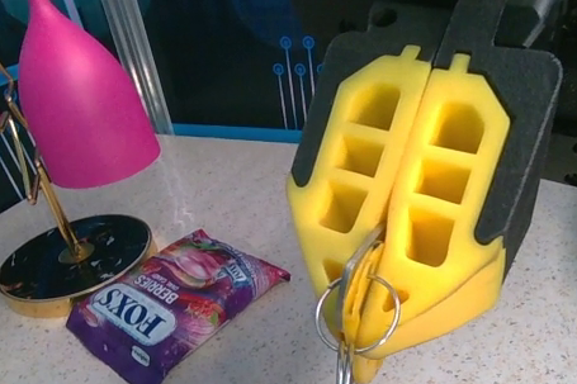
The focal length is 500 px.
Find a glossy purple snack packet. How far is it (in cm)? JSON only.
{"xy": [152, 316], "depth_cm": 40.7}
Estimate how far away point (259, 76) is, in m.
0.775
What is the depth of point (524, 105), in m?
0.097
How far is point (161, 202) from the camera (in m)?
0.629
